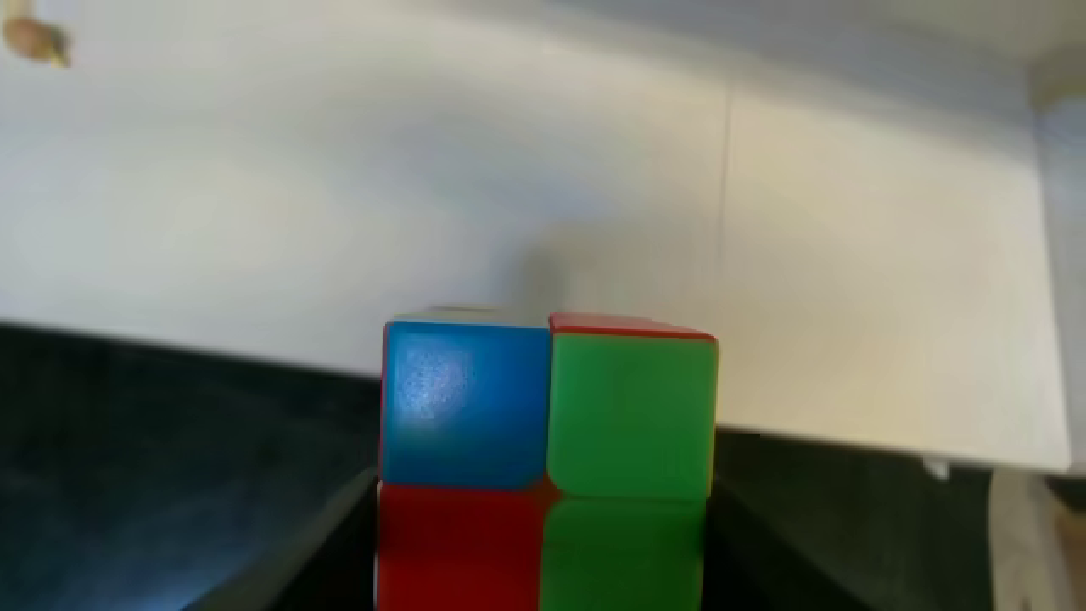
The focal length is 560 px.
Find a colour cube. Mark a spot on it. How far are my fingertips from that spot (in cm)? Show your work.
Where the fingertips would meet: at (541, 481), depth ≈ 9.9 cm
Colour cube: at (548, 416), depth ≈ 7.9 cm
Ahead = object depth − fingertip depth = 7.9 − 9.9 = -2.0 cm
Right of the fingertips ≈ 0.1 cm
Down from the fingertips ≈ -1.6 cm
Distance = √(ahead² + right² + down²) = √((-2.0)² + 0.1² + (-1.6)²) = 2.6 cm
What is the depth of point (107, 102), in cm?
17.7
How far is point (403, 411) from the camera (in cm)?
7.9
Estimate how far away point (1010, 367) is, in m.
0.238
